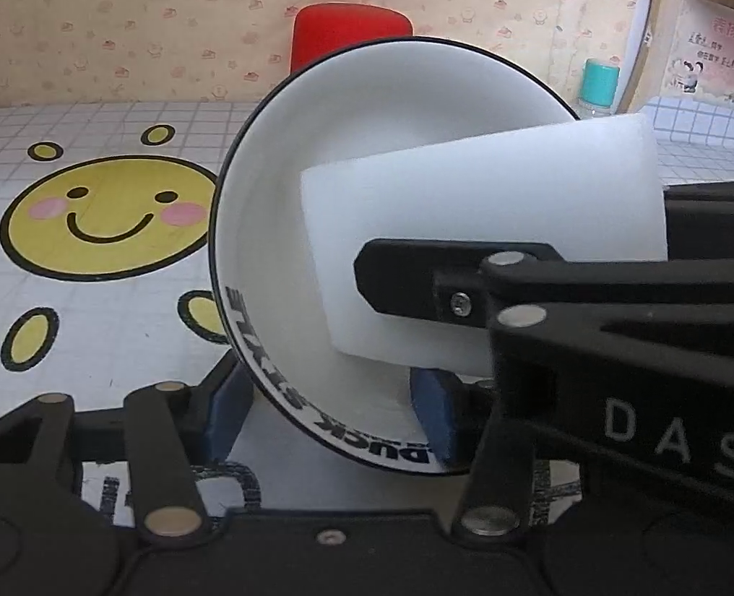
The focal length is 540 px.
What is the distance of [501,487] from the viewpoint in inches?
2.75

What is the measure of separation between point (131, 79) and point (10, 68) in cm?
9.8

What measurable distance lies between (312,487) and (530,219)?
8.9 centimetres

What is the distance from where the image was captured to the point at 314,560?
0.057 metres

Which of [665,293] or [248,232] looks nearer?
[665,293]

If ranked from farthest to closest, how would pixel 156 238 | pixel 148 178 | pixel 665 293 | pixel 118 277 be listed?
pixel 148 178 → pixel 156 238 → pixel 118 277 → pixel 665 293

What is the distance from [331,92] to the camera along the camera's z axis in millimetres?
128

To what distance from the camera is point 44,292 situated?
0.180m

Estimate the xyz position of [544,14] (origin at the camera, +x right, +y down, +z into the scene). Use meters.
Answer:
(0.134, -0.203, 0.340)

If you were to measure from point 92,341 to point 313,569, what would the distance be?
143 millimetres

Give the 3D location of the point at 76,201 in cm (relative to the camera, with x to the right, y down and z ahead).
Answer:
(-14.2, -4.5, 23.3)

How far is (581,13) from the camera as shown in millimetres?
340

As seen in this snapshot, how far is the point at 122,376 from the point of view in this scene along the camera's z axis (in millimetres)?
159

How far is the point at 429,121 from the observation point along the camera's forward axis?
0.142 m

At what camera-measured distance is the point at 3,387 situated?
14.5 centimetres

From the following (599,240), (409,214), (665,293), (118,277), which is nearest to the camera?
(665,293)

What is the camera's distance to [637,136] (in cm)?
9.5

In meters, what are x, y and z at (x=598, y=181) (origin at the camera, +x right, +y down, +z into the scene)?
(0.047, -0.022, 0.099)

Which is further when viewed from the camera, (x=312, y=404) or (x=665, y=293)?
(x=312, y=404)

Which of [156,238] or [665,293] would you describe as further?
[156,238]

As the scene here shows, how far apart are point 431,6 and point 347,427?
0.311m

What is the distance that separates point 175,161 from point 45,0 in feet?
0.557

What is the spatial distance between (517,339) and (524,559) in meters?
0.028
